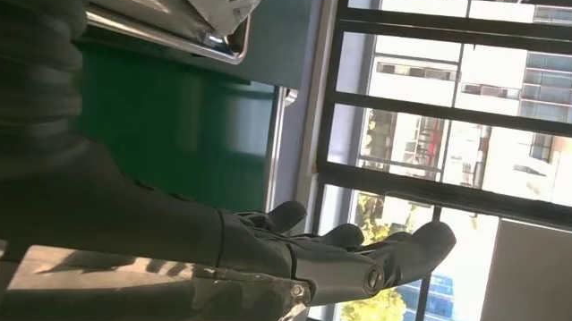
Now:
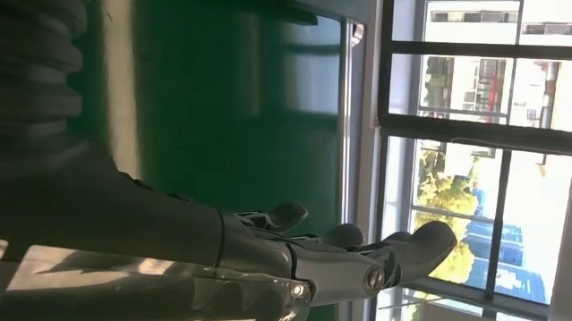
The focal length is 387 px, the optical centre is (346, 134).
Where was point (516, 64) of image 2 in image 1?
[453, 122]
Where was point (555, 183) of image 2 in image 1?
[482, 238]
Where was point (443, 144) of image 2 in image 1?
[380, 194]
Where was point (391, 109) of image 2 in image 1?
[331, 157]
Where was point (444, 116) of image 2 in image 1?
[382, 167]
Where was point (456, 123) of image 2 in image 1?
[391, 177]
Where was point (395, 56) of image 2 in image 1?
[338, 106]
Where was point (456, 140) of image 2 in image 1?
[390, 194]
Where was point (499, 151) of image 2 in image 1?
[431, 206]
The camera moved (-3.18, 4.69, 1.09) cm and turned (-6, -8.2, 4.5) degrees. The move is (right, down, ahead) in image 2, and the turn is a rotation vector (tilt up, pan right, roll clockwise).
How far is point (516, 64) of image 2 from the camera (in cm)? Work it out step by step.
In image 1: (453, 122)
Lens distortion: small
Corrected for the turn = (453, 122) rotated by (6, 8.2, -4.5) degrees = (514, 68)
Disparity in y = 68 - 64 = 4 px, too small to triangulate
Depth: about 231.0 cm
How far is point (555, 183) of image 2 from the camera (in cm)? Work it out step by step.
In image 1: (482, 238)
Lens distortion: small
Corrected for the turn = (482, 238) rotated by (6, 8.2, -4.5) degrees = (551, 187)
Disparity in x = 551 - 555 = -4 px, too small to triangulate
Depth: about 235.6 cm
